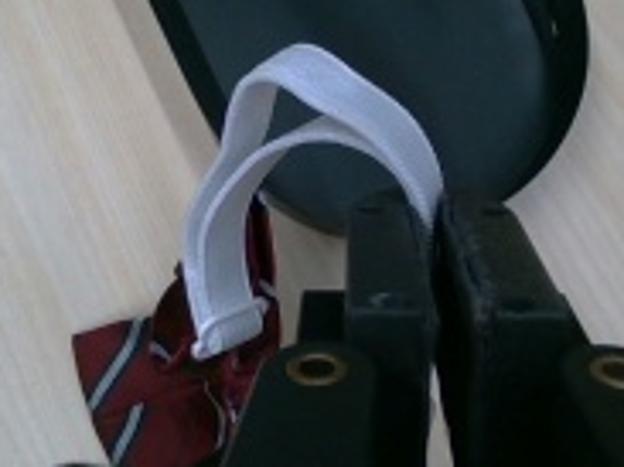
Camera distance of point x=612, y=298, in cm? Return JSON.
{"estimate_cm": 30.0}
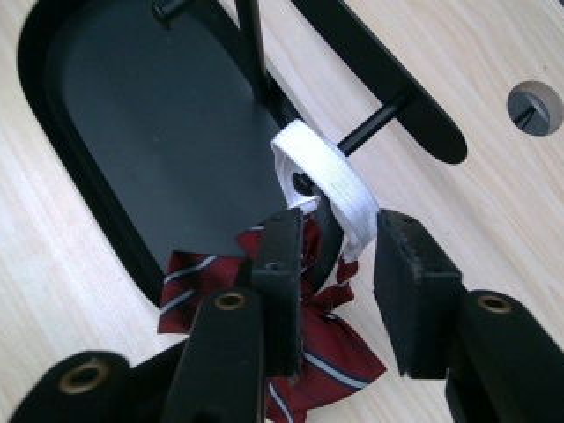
Camera distance of point x=388, y=60, in cm? Return JSON.
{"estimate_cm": 10.6}
